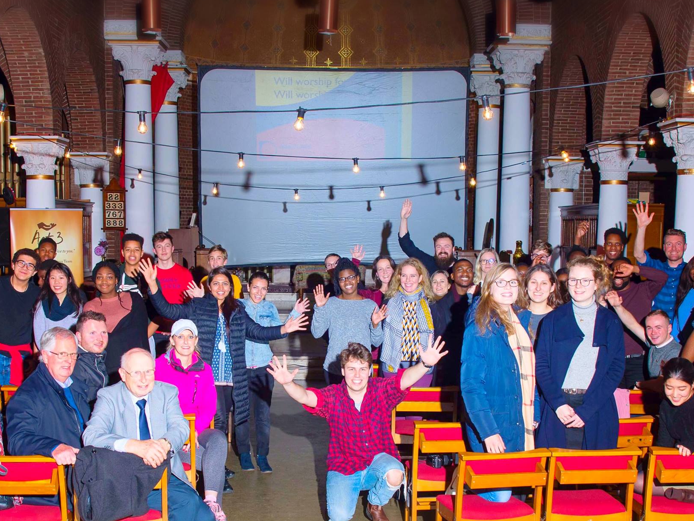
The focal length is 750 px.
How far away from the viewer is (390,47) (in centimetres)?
1706

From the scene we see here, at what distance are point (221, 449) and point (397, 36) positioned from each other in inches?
558

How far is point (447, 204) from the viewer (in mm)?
16704

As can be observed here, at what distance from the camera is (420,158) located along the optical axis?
54.7 feet

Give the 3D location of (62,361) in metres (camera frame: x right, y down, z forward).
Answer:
(-1.46, 0.52, 3.91)

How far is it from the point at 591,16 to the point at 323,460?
897 centimetres

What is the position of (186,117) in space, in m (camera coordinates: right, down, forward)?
(-3.60, -3.21, 17.11)

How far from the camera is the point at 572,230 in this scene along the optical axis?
507 inches

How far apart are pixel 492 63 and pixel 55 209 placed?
8129mm

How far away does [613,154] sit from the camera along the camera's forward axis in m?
11.4

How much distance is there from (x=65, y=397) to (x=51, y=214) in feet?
20.5

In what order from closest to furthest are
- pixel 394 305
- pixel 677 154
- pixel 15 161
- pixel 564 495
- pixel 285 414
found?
pixel 564 495 < pixel 394 305 < pixel 285 414 < pixel 677 154 < pixel 15 161

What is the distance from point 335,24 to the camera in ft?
24.9

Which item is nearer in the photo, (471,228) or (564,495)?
(564,495)

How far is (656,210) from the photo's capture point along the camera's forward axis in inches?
516

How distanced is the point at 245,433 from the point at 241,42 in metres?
13.1

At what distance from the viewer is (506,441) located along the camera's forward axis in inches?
152

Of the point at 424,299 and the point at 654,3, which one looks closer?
the point at 424,299

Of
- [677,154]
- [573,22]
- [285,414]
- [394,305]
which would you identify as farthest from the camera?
[573,22]

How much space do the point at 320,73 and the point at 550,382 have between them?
13.5 metres

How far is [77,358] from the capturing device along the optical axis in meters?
4.34

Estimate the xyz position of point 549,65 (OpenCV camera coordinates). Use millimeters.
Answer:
(3713, -3579, 13679)

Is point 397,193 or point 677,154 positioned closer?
point 677,154
